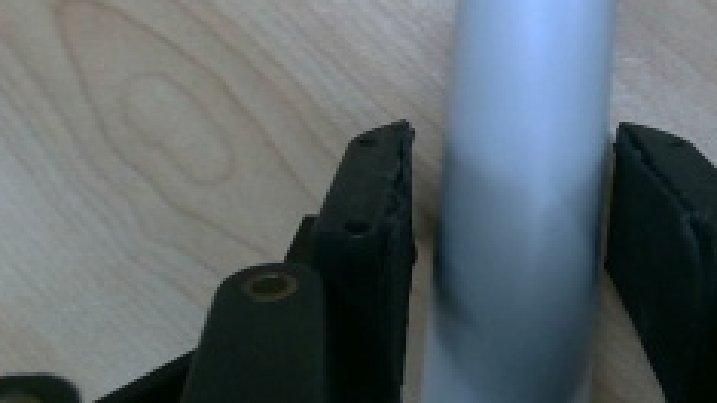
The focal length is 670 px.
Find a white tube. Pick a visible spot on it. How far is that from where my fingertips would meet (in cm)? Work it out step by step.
Where the fingertips would meet: at (509, 172), depth ≈ 11.2 cm
White tube: at (508, 343), depth ≈ 8.5 cm
Forward = object depth − fingertip depth = 8.5 − 11.2 = -2.7 cm
Right of the fingertips ≈ -0.2 cm
Down from the fingertips ≈ 2.0 cm
Distance = √(forward² + right² + down²) = √((-2.7)² + (-0.2)² + 2.0²) = 3.4 cm
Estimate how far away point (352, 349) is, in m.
0.07
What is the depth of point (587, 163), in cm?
8.8
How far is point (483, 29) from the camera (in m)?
0.10
